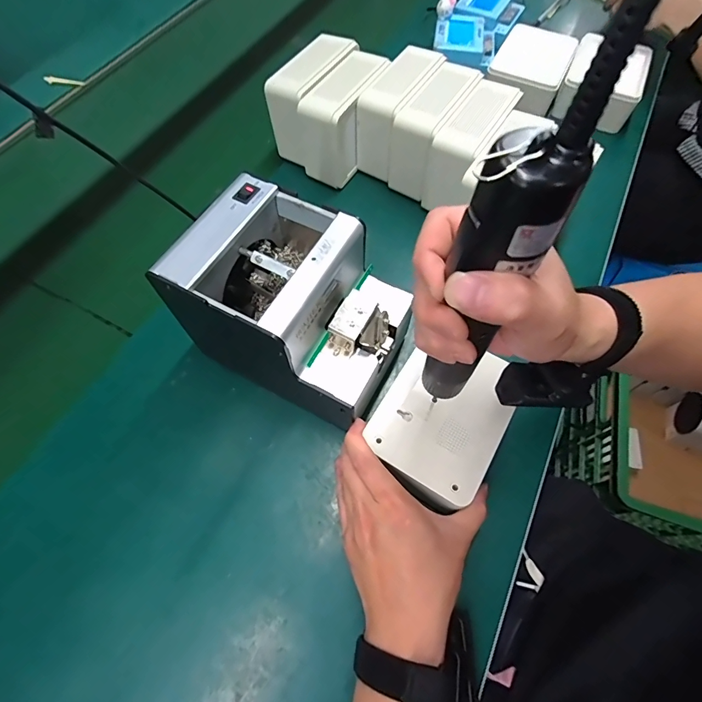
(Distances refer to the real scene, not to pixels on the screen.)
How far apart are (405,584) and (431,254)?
0.721ft

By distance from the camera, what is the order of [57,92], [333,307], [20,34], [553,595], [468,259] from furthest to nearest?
[20,34] → [57,92] → [553,595] → [333,307] → [468,259]

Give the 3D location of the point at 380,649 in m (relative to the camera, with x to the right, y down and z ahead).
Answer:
(0.020, 0.199, 0.264)

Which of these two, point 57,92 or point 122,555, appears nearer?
point 122,555

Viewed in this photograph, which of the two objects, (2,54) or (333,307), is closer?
(333,307)

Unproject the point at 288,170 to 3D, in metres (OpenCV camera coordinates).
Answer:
(-0.088, -0.253, 0.557)

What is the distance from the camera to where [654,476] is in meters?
0.88

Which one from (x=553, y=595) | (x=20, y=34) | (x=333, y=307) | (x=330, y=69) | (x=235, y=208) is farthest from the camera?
(x=20, y=34)

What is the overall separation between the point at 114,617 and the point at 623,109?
0.82m

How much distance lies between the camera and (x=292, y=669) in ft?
1.01

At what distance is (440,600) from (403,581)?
0.03m

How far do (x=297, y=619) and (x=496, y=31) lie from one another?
0.87 meters

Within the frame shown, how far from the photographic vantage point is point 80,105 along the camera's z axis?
646 millimetres

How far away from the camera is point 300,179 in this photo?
1.803 ft

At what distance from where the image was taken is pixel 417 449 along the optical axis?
0.33 meters

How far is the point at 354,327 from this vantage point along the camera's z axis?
326 millimetres

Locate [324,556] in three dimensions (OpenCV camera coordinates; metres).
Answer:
(-0.023, 0.179, 0.345)

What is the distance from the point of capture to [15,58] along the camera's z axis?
0.69 meters

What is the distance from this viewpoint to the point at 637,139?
576 mm

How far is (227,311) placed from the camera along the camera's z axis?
0.944 feet

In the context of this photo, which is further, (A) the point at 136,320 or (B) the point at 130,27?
(B) the point at 130,27

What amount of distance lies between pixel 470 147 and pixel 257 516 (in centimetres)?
43.0

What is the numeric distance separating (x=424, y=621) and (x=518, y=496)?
15.1cm
